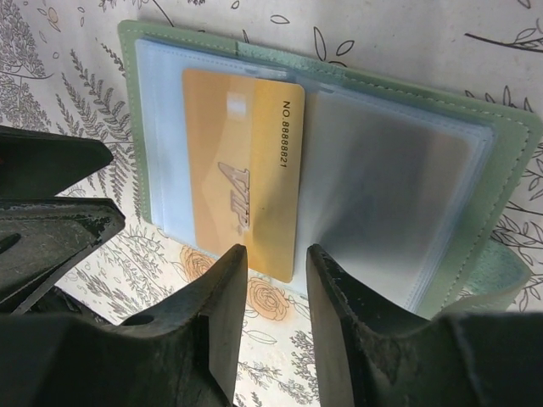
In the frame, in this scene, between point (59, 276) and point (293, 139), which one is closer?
point (293, 139)

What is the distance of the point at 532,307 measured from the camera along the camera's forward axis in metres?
0.118

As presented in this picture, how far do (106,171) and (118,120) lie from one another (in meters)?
0.041

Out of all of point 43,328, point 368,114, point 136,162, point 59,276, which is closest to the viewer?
point 43,328

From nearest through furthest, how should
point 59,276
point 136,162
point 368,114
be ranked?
1. point 368,114
2. point 59,276
3. point 136,162

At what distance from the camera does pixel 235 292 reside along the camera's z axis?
0.359 ft

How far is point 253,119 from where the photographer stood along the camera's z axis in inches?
5.27

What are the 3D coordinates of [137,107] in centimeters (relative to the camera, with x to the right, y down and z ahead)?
(-6.6, -4.7, 18.2)

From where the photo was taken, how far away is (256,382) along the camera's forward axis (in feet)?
0.756

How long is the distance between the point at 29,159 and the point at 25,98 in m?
0.099

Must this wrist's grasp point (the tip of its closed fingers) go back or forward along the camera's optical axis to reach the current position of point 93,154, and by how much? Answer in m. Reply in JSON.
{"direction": "forward", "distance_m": 0.036}

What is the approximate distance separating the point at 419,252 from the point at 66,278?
0.322m

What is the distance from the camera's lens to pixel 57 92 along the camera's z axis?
0.221 meters

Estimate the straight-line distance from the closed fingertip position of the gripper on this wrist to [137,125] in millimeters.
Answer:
100

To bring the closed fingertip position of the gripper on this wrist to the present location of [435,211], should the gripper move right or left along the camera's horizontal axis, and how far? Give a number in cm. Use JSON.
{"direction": "right", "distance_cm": 5.0}

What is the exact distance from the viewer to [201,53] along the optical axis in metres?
0.144

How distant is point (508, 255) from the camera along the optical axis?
0.116m

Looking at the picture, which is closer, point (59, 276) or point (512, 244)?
point (512, 244)

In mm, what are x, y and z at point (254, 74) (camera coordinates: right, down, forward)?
(-6, -46, 131)

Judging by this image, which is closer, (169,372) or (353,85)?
(169,372)

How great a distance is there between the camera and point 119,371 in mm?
40

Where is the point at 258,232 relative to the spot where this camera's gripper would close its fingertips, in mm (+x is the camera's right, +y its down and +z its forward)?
(-8, -8, 7)

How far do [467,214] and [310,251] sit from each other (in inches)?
2.07

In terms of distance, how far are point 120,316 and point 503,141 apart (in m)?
0.298

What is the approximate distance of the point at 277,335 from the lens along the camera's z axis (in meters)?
0.199

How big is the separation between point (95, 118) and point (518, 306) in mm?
220

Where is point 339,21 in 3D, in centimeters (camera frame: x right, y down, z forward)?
(2.2, -5.8, 11.6)
